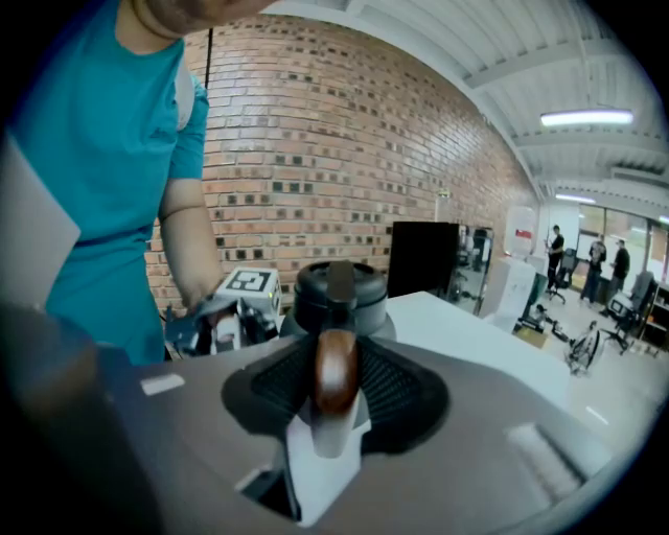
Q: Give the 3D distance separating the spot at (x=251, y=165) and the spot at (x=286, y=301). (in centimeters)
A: 67.4 centimeters.
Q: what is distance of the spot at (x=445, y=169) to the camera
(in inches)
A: 36.4 inches.
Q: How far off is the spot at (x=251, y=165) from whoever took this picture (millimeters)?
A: 577 millimeters.
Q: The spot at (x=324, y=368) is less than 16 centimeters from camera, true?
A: Yes.
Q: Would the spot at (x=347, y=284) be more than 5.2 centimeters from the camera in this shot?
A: Yes.
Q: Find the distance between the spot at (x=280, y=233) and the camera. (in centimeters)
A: 69.7 centimeters.
